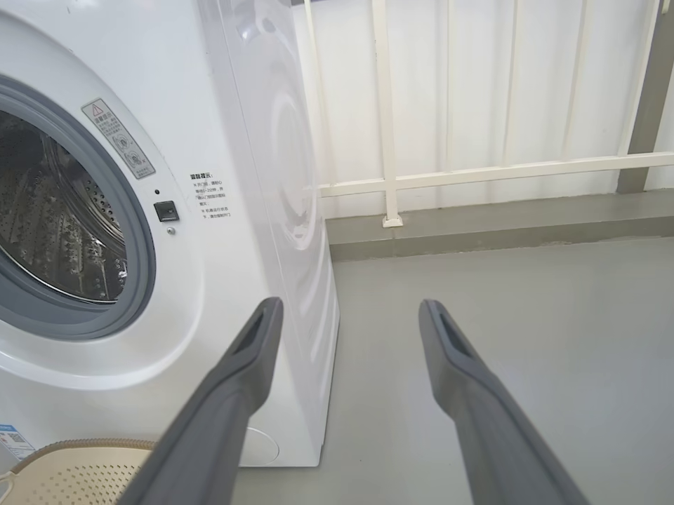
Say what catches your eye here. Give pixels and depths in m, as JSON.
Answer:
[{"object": "white railing", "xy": [523, 168], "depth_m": 1.101}]

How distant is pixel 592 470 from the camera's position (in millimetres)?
482

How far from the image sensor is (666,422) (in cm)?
52.3

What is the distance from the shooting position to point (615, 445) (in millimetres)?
509

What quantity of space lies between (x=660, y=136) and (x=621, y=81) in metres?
0.22

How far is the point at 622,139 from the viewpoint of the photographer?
1.06 m

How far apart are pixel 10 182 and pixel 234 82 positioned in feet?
1.66

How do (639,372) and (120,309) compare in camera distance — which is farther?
(639,372)

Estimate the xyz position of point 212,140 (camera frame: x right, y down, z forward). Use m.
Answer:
(-0.113, -0.102, 0.314)

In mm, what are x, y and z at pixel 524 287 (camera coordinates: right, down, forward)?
(509, 96, 923)

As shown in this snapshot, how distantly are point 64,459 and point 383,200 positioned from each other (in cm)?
105.4

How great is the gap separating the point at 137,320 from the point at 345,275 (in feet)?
2.40

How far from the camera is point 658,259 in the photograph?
939mm

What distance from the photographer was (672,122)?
3.305 ft

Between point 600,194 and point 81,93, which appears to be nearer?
point 81,93

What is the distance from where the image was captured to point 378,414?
63.5cm

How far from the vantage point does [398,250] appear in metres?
1.16

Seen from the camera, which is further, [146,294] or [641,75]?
[641,75]
